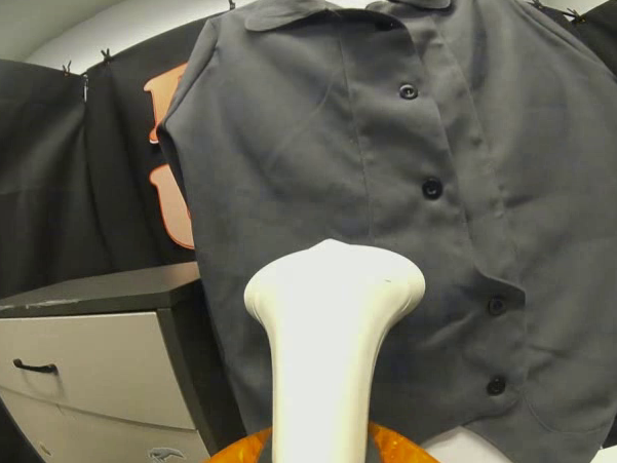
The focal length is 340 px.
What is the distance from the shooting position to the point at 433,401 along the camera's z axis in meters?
0.223

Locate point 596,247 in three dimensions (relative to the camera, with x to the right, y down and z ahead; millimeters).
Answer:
(232, 1, 199)

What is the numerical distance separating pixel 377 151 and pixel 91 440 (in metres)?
0.569

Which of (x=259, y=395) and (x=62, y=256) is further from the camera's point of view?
(x=62, y=256)

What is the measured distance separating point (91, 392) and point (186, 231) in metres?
0.767

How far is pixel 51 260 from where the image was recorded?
863 mm

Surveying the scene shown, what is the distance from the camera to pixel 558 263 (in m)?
0.213

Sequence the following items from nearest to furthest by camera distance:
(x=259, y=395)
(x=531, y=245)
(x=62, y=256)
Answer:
(x=531, y=245), (x=259, y=395), (x=62, y=256)

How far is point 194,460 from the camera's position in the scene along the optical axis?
0.295 meters

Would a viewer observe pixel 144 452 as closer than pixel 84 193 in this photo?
Yes

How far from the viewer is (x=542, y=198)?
0.222 m

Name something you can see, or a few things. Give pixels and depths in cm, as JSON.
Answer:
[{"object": "grey button-up shirt", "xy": [412, 204], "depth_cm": 25.1}, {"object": "drawer cabinet", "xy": [104, 379], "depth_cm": 29.9}, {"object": "garment steamer", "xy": [324, 389], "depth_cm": 10.5}]

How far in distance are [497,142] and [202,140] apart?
0.250m

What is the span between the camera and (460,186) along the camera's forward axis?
239mm

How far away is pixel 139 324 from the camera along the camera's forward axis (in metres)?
0.281

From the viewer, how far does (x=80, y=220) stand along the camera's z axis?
40.08 inches

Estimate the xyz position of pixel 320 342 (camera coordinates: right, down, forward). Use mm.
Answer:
(5, 48, 121)

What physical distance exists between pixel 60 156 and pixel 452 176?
1.295 metres
